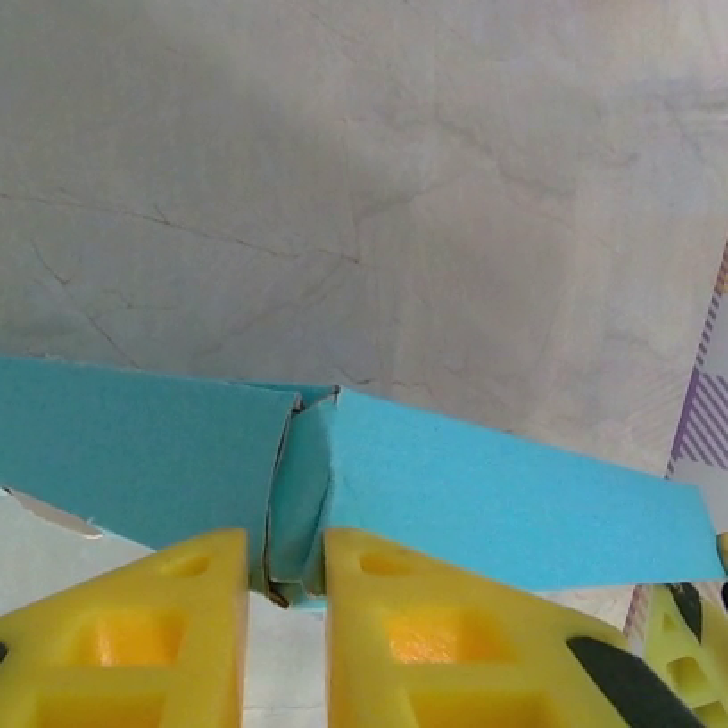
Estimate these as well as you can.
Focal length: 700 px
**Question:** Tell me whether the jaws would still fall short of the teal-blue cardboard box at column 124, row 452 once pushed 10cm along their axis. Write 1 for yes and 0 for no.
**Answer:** 0

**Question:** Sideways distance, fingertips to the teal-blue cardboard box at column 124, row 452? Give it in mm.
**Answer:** left 30

